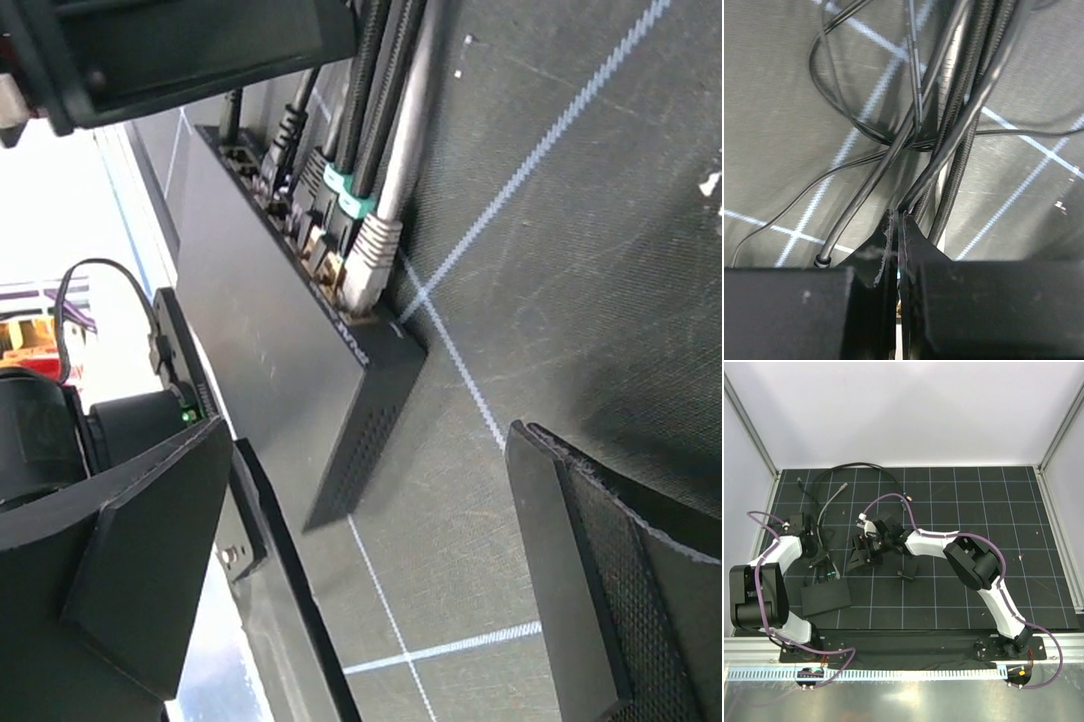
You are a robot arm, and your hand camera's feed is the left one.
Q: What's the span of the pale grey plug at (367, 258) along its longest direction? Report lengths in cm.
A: 3.3
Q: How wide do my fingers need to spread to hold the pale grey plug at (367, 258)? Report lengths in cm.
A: 1.6
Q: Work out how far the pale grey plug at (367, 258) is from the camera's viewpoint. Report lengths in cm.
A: 19.1
